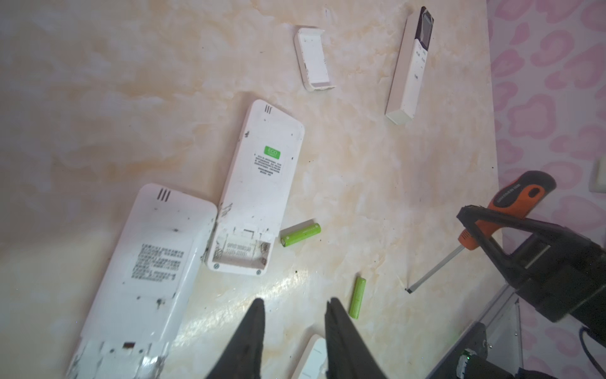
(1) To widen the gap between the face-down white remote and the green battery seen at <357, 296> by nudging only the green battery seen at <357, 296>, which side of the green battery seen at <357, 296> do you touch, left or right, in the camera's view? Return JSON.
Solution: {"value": "left"}
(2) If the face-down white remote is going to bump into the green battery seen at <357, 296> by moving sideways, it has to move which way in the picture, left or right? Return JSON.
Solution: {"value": "right"}
